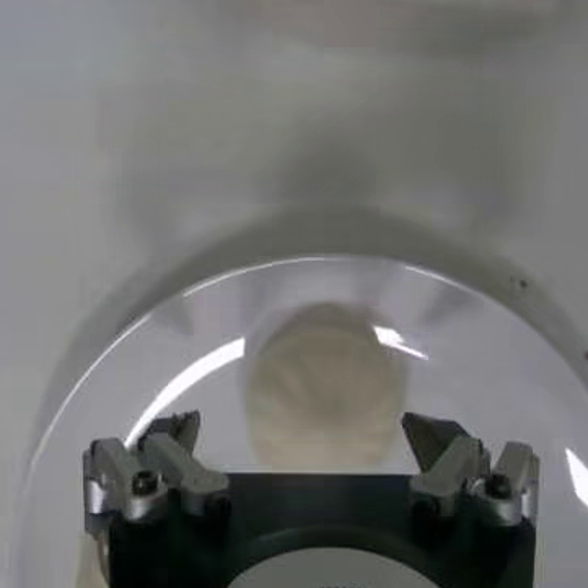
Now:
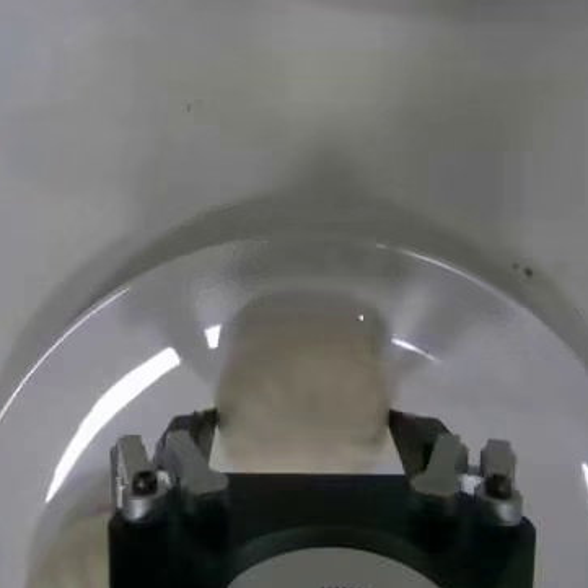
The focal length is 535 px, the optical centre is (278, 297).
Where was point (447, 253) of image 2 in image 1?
[449, 267]
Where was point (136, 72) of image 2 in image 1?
[170, 109]
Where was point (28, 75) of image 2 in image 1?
[74, 113]
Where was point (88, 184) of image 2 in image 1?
[128, 209]
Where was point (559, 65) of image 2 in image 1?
[550, 98]
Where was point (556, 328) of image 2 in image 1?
[549, 334]
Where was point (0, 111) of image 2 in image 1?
[50, 145]
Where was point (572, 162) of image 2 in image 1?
[562, 184]
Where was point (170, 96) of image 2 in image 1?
[200, 130]
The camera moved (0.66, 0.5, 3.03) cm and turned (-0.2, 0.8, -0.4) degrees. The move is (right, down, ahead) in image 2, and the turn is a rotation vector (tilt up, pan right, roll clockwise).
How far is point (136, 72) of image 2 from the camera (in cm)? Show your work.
In image 1: (170, 109)
Lens distortion: small
Corrected for the turn = (170, 109) rotated by (0.2, -0.8, 0.4) degrees = (163, 106)
Parallax in y = 106 - 72 = 34 px
Pixels from centre = 106 - 297 = -191 px
Depth = (focal length · move down - pixels from centre · move ahead) / parallax = (535 · 0.5 - (-191) · 3.03) / 34 = (267.5 - (-578.73)) / 34 = 846.23 / 34 = 24.9 cm
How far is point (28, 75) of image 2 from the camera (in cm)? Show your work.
In image 1: (74, 113)
Lens distortion: small
Corrected for the turn = (74, 113) rotated by (0.2, -0.8, 0.4) degrees = (66, 108)
Parallax in x = 66 - 28 = 38 px
Pixels from centre = 66 - 278 = -212 px
Depth = (focal length · move right - pixels from centre · move ahead) / parallax = (535 · 0.66 - (-212) · 3.03) / 38 = (353.1 - (-642.36)) / 38 = 995.46 / 38 = 26.2 cm
